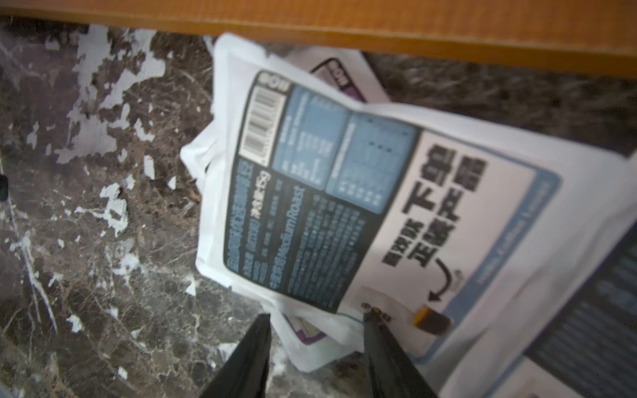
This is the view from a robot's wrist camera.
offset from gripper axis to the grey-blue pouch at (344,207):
1.0 centimeters right, then 5.0 centimeters up
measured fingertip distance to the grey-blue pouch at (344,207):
5.1 centimeters
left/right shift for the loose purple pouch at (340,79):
1.0 centimeters right
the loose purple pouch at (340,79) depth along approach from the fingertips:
4.9 centimeters
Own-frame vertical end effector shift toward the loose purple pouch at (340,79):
up
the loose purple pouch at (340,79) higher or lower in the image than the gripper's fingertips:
higher
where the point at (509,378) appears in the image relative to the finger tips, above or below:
below
